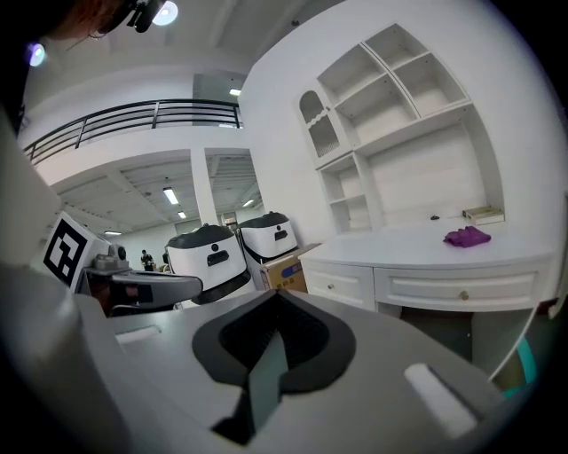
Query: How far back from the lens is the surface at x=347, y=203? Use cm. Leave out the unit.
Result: 101
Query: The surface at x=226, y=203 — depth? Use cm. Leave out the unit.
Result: 459
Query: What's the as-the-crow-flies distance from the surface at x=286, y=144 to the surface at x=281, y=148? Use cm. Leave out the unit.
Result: 9
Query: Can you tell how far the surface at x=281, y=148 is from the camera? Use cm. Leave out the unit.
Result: 143
